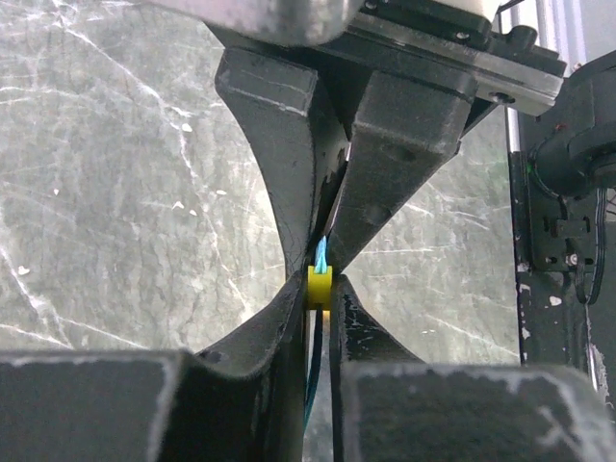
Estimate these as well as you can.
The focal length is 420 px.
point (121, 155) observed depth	0.413 metres
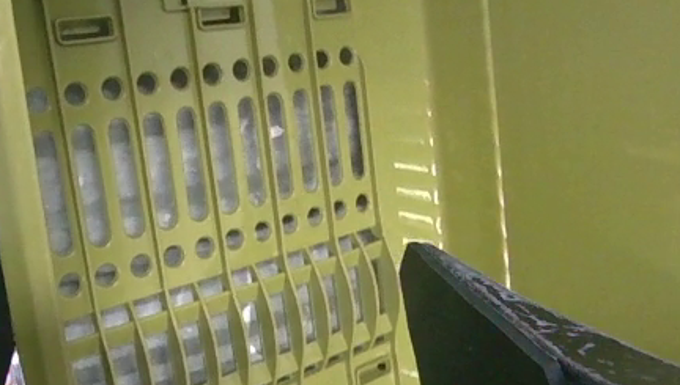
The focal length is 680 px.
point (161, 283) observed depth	0.275 metres
